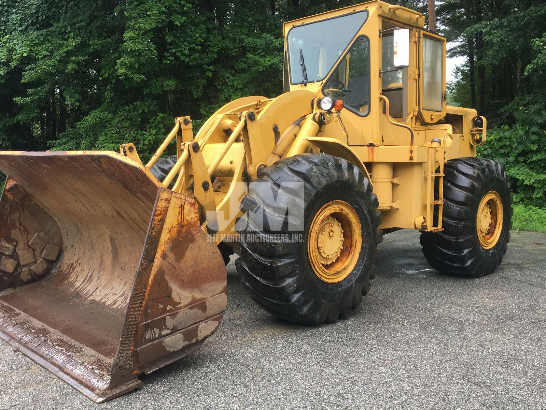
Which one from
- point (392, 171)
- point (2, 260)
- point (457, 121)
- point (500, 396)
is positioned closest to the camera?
point (500, 396)

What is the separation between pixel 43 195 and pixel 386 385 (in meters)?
2.90

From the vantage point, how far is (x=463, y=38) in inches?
688

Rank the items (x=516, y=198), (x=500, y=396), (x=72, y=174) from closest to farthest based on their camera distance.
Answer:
(x=500, y=396) → (x=72, y=174) → (x=516, y=198)

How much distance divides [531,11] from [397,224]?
29.5 ft

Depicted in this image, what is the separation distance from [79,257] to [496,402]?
3.20 m

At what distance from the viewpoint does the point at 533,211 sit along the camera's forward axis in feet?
32.0

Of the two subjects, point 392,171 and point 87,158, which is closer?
point 87,158

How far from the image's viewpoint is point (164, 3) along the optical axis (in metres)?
10.7

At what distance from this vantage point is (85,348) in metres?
2.88

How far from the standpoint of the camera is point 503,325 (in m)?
3.74

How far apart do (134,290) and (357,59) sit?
3226mm

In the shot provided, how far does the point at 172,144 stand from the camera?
1254 centimetres

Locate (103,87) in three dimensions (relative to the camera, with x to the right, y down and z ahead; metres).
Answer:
(-4.71, -3.26, 13.27)

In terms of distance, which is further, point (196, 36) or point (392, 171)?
point (196, 36)

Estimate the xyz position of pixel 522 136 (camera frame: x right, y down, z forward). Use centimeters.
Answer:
(545, -150, 1079)

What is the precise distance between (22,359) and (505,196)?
5078 mm

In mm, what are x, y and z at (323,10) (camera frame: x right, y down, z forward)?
(1499, -5763, 14454)

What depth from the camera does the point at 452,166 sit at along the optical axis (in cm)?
516

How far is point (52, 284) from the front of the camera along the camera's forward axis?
13.0 ft

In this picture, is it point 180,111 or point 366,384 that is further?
point 180,111

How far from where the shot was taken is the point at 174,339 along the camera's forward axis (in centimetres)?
275

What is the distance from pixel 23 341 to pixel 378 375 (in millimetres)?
2272
